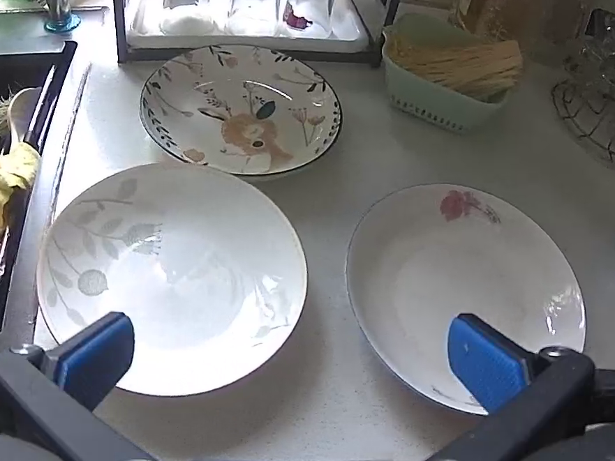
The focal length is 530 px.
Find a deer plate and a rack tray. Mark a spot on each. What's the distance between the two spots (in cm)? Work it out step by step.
Deer plate: pixel (241, 113), depth ≈ 49.9 cm
Rack tray: pixel (209, 35), depth ≈ 54.5 cm
Gap across the image ≈ 10.3 cm
Depth gap = 54.5 - 49.9 = 4.6 cm
Total distance = √(gap across the image² + depth gap²) = √(10.3² + 4.6²) = 11.3 cm
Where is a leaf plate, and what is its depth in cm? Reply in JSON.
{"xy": [172, 280], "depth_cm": 37.7}
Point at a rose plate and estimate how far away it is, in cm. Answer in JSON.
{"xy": [465, 294], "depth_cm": 40.5}
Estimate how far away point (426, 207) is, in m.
0.434
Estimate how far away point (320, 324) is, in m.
0.375
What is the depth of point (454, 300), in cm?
40.0
